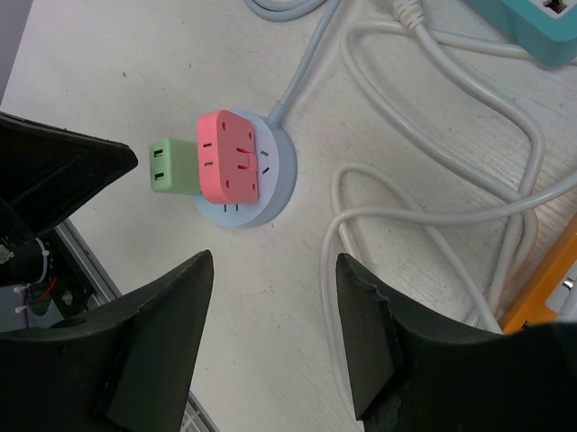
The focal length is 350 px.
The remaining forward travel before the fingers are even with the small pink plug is 0.106 meters.
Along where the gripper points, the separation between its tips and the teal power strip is 0.115 meters.
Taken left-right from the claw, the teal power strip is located 0.139 meters right.
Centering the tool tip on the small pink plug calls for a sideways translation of 0.036 meters left.
